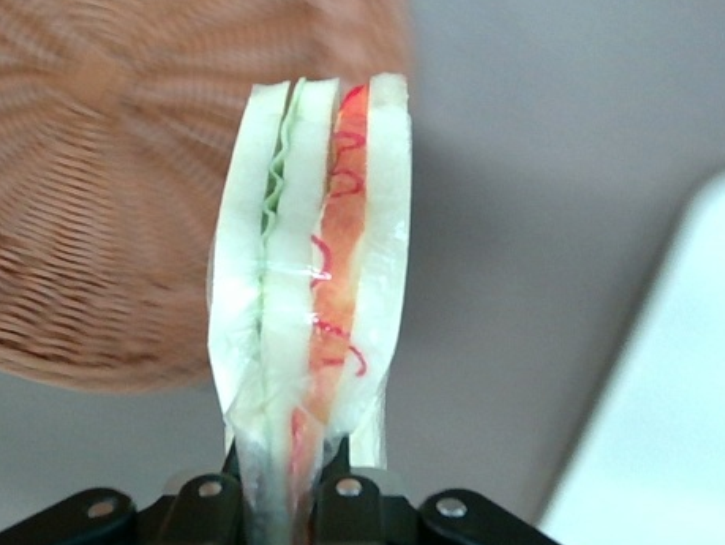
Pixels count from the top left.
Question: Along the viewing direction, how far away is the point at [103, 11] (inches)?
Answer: 10.8 in or so.

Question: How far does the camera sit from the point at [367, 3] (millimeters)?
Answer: The camera is 231 mm from the point at [367, 3].

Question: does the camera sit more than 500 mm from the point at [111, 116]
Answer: No

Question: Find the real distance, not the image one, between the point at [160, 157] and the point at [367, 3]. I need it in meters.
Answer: Estimated: 0.131 m.

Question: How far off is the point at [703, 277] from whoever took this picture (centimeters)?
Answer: Somewhere near 31.6 cm.

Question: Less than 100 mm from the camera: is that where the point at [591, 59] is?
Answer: No

